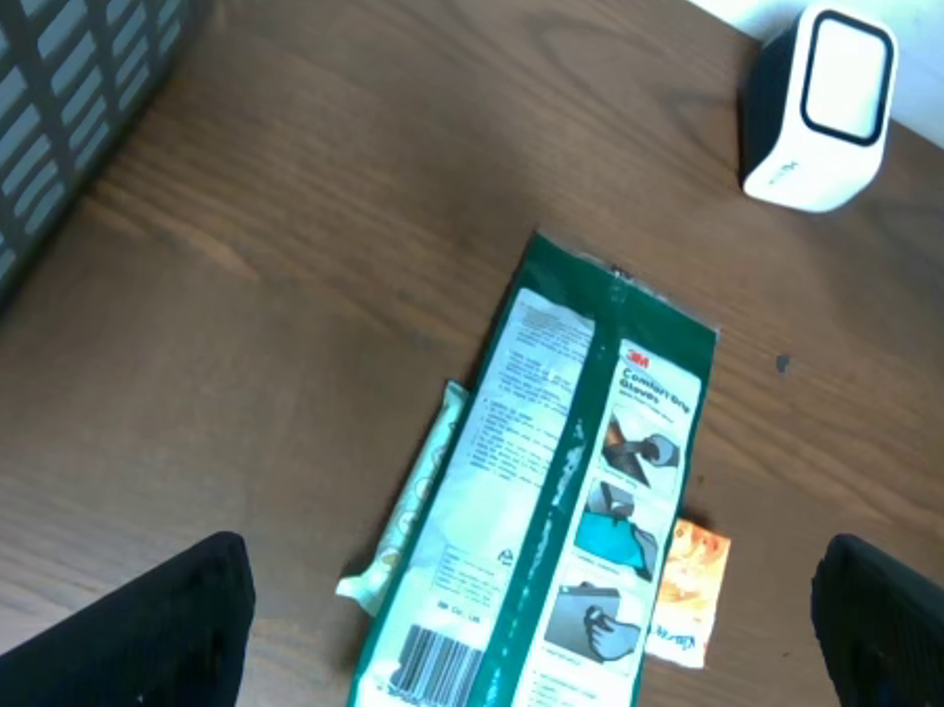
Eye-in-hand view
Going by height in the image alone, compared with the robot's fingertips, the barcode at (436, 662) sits lower.
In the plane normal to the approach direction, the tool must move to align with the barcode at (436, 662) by 4.1 centimeters left and 19.8 centimeters down.
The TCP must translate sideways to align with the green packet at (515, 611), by 0.6 centimeters left.
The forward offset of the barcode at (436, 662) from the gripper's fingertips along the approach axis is 13.9 centimeters.
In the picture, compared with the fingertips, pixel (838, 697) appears lower.
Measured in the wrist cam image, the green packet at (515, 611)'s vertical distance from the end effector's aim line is 19.3 centimeters down.
